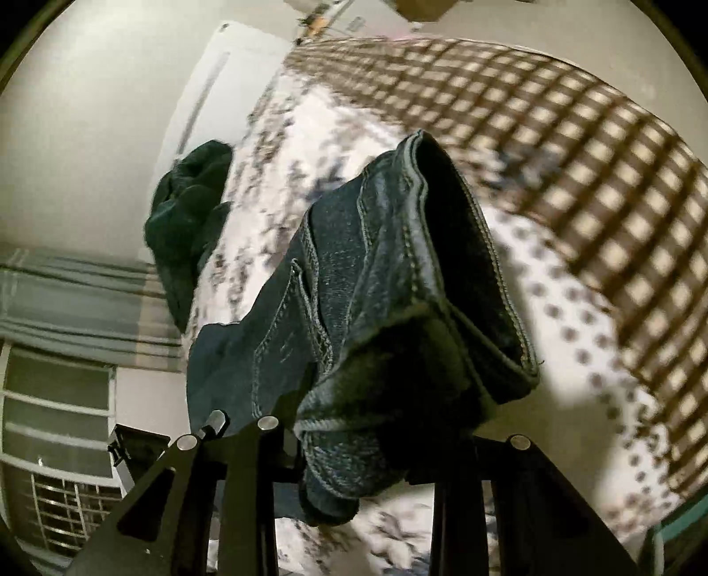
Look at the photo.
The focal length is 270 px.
> camera to the point at x=329, y=443 distance pls
Use inches.
2.7
> Find the depth of the point at x=331, y=440. Use inches.
2.7
> Do you think the point at x=144, y=411 or the point at x=341, y=421 is closer to the camera?
point at x=341, y=421
